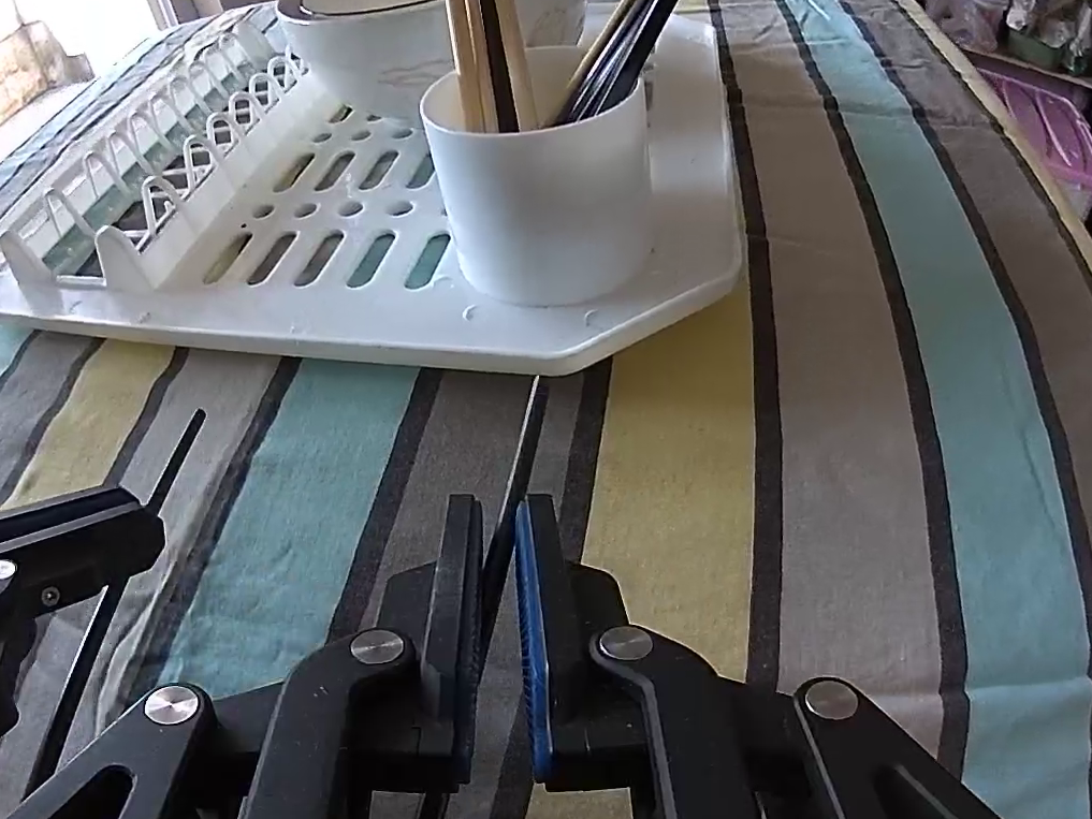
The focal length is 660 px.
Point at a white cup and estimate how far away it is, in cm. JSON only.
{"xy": [547, 208], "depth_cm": 18.0}
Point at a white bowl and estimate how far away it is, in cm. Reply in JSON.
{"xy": [367, 24], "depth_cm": 23.6}
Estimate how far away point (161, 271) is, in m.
0.254
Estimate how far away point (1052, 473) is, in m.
0.145
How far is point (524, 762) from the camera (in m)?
0.128
